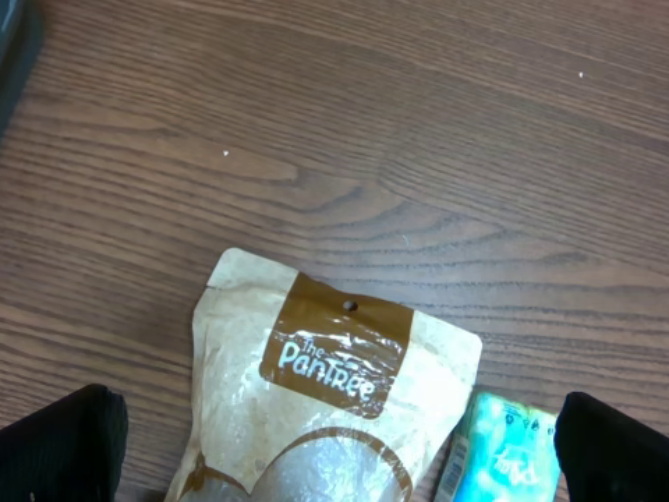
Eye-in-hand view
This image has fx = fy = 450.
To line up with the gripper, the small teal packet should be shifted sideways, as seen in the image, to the left.
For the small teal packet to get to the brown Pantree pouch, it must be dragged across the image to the left.
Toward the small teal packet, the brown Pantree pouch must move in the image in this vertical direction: down.
